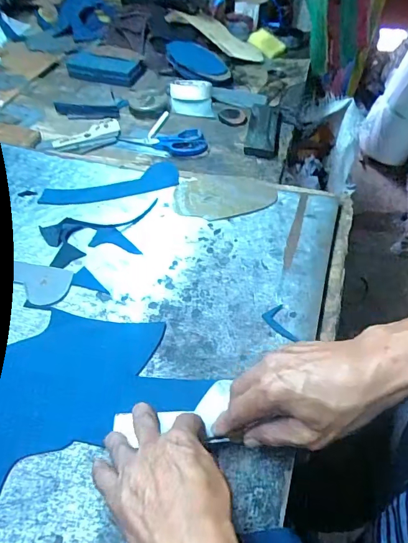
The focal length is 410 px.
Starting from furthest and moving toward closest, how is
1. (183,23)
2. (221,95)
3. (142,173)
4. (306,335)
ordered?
1. (183,23)
2. (221,95)
3. (142,173)
4. (306,335)

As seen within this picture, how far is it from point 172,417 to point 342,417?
0.167 metres

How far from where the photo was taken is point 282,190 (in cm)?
58.8

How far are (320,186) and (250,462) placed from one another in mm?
953

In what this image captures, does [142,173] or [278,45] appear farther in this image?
[278,45]

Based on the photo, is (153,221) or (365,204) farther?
(365,204)

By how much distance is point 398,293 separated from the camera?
1.701 metres

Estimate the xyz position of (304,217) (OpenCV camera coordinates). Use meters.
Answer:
(0.135, -0.072, 0.556)

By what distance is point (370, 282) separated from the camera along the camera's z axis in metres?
1.744

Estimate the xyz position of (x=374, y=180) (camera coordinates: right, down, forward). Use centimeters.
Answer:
(84.9, -45.5, 206.2)

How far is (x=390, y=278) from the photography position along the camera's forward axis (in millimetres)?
1728

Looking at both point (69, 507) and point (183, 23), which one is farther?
point (183, 23)

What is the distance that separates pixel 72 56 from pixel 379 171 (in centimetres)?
164.9

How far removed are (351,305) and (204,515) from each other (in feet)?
5.216

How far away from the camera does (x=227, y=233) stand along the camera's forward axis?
0.546 meters

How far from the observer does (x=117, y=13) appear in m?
1.013

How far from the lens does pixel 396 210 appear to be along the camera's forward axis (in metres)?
1.981

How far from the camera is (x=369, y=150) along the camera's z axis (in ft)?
6.938

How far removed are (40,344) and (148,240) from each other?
0.186m

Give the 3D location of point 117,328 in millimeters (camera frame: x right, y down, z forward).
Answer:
(-97, 65, 465)

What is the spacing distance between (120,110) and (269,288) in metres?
0.508

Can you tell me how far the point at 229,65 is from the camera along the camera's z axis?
963 mm

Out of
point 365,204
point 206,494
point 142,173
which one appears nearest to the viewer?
point 206,494
